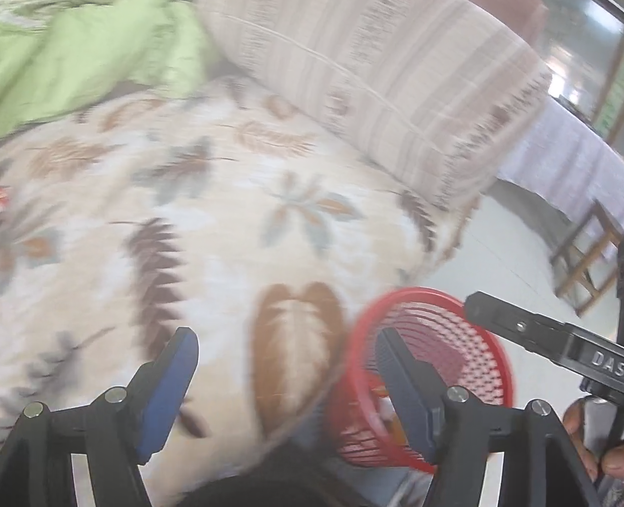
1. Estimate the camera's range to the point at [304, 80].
The photo places the point at [304, 80] at a depth of 53.8 centimeters.
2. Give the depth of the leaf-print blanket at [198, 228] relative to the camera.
The leaf-print blanket at [198, 228] appears at a camera distance of 31.9 centimeters.
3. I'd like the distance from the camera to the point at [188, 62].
From the viewpoint of this photo, the point at [188, 62] is 53.3 centimeters away.
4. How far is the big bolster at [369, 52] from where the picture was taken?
The big bolster at [369, 52] has a depth from the camera of 42.7 centimeters.
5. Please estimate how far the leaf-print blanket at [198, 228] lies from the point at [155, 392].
The actual distance between the leaf-print blanket at [198, 228] and the point at [155, 392] is close to 26.6 centimeters.
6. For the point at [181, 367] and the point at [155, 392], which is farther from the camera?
Checking the point at [181, 367] against the point at [155, 392], the farther from the camera turns out to be the point at [181, 367].
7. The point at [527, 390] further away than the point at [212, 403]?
Yes.
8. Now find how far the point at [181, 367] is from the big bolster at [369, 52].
The point at [181, 367] lies at a distance from the big bolster at [369, 52] of about 51.8 centimeters.
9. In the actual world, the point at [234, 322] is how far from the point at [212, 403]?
distance from the point at [234, 322] to the point at [212, 403] is roughly 7.4 centimeters
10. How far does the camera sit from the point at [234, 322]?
As far as I can tell, the point at [234, 322] is 25.5 centimeters from the camera.
